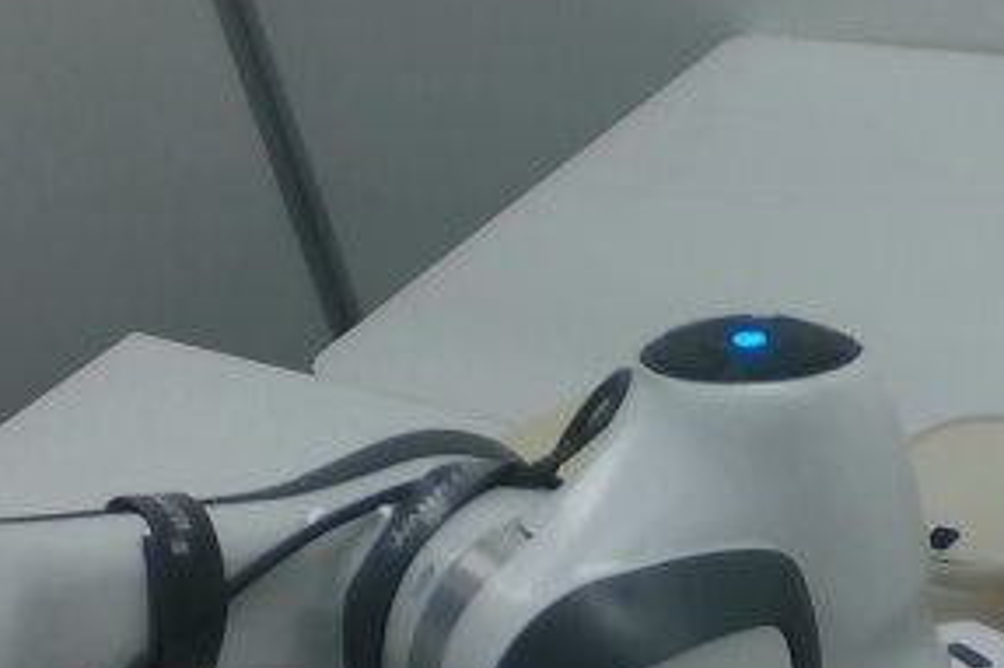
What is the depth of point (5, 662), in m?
0.539
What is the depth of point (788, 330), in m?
0.662
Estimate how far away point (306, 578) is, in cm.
68.1
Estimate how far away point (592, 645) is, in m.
0.600
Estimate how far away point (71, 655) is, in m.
0.626
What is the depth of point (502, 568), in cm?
62.4
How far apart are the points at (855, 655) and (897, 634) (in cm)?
1.7
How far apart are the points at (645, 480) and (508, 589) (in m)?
0.051
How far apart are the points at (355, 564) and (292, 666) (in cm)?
4.4
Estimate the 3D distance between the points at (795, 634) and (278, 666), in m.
0.173
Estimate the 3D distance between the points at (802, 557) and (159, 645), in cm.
19.8
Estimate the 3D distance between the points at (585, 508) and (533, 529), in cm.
1.8
